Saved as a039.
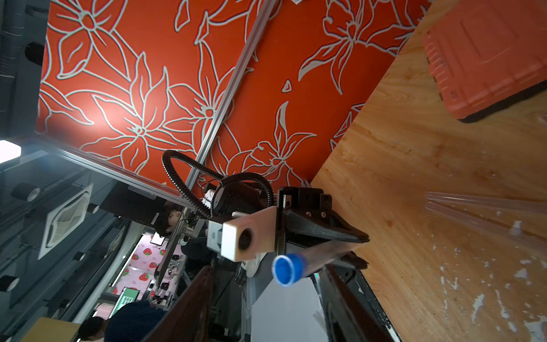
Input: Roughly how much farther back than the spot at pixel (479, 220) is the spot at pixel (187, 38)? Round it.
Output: The spot at pixel (187, 38) is farther from the camera than the spot at pixel (479, 220) by 29 centimeters.
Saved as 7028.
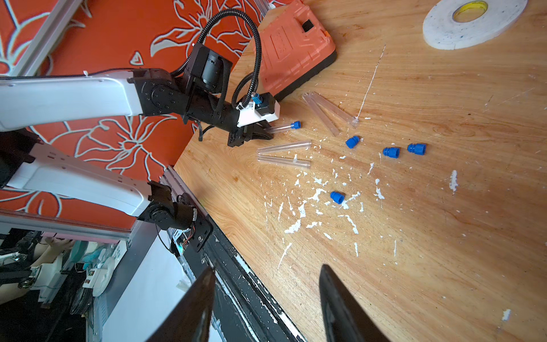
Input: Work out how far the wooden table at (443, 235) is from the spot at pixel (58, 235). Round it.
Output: Between the wooden table at (443, 235) and the spot at pixel (58, 235), the distance is 101 centimeters.
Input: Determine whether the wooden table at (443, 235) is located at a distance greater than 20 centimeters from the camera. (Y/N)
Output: Y
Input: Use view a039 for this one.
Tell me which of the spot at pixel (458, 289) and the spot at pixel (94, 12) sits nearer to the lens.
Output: When the spot at pixel (458, 289) and the spot at pixel (94, 12) are compared by distance to the camera, the closer is the spot at pixel (458, 289).
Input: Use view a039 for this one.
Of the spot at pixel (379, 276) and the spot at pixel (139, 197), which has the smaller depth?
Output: In the comparison between the spot at pixel (379, 276) and the spot at pixel (139, 197), the closer to the camera is the spot at pixel (379, 276).
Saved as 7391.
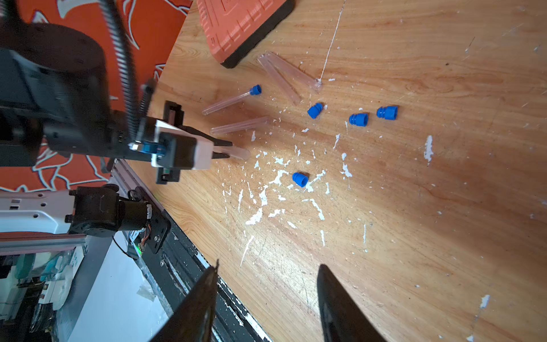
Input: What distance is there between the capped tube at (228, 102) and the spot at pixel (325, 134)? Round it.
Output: Straight-line distance, the capped tube at (228, 102) to the spot at pixel (325, 134): 24 centimeters.
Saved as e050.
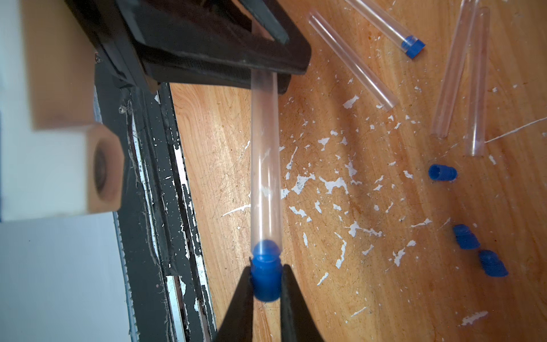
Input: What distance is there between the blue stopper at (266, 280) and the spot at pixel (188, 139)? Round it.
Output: Measured point to point, the blue stopper at (266, 280) and the spot at pixel (188, 139) are 23 centimeters apart.
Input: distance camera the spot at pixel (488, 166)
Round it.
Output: The spot at pixel (488, 166) is at a depth of 21 centimeters.
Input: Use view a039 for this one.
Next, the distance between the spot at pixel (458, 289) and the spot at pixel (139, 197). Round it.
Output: The real-world distance between the spot at pixel (458, 289) and the spot at pixel (139, 197) is approximately 104 centimeters.
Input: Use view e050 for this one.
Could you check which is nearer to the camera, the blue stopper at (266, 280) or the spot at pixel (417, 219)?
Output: Looking at the blue stopper at (266, 280) and the spot at pixel (417, 219), what sits nearer the lens is the blue stopper at (266, 280).
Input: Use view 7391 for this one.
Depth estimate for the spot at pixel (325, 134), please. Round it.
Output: The distance between the camera and the spot at pixel (325, 134) comes out to 29 centimeters.
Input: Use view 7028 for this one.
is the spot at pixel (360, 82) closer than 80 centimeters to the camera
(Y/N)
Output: Y
